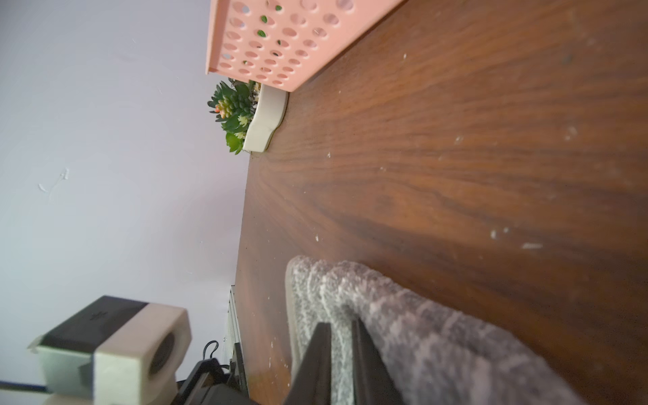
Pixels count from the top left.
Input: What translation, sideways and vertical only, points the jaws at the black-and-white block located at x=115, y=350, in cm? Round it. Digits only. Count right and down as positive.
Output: -9, 1
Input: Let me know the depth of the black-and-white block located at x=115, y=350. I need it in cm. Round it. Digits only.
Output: 10
